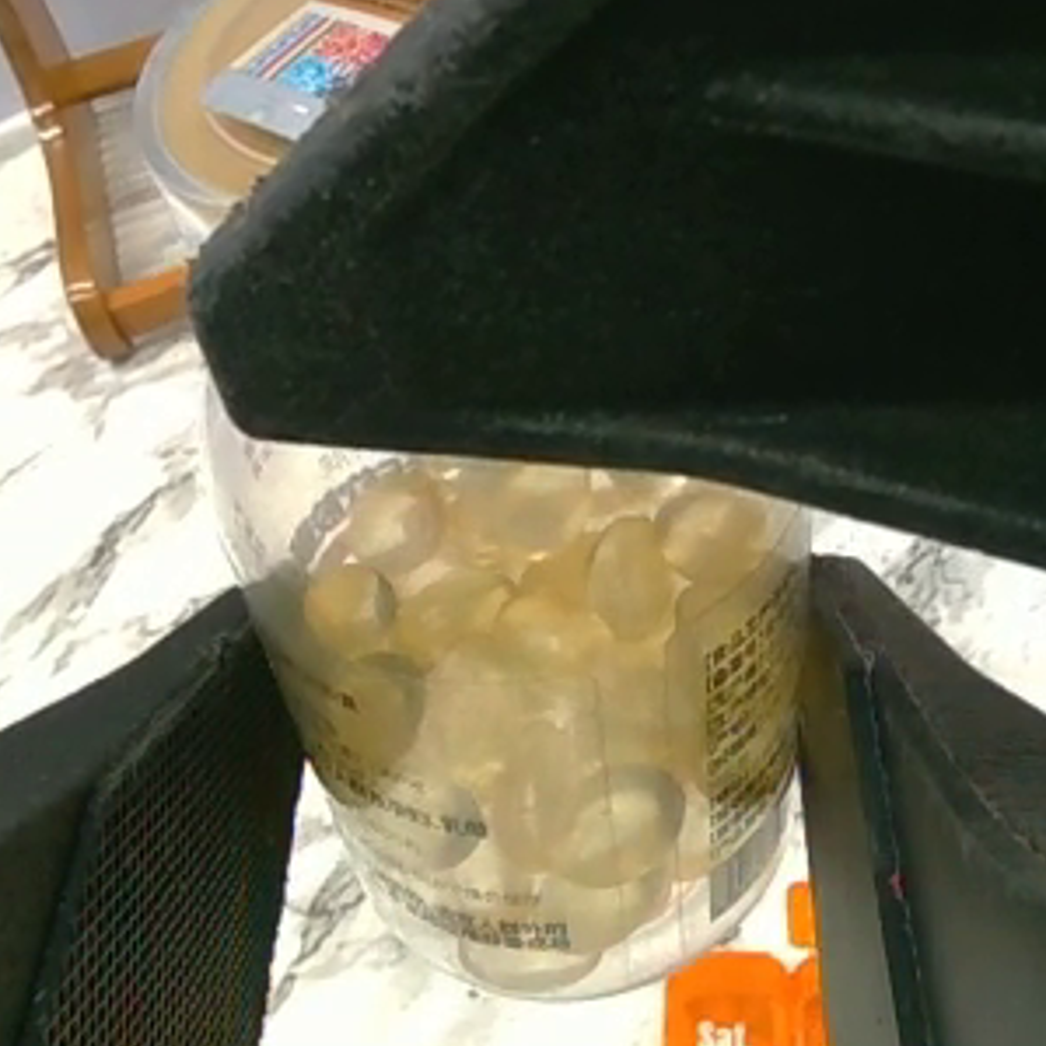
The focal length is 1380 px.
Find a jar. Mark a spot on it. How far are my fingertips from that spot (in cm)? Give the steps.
Where the fingertips would meet: at (558, 588), depth ~ 14.9 cm
Jar: at (536, 659), depth ~ 10.2 cm
Forward = object depth - fingertip depth = 10.2 - 14.9 = -4.7 cm
Right of the fingertips ~ 0.1 cm
Down from the fingertips ~ 0.0 cm
Distance = sqrt(forward**2 + right**2 + down**2) = sqrt((-4.7)**2 + 0.1**2 + 0.0**2) = 4.7 cm
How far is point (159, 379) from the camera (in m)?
0.500
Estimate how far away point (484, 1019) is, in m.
0.335
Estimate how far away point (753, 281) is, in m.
0.064
